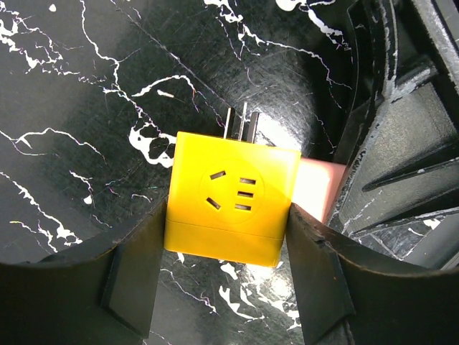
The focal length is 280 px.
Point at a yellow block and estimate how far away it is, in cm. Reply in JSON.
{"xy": [232, 190], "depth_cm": 12.9}
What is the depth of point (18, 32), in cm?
18.0
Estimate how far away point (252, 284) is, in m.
0.201
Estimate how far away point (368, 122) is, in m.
0.120
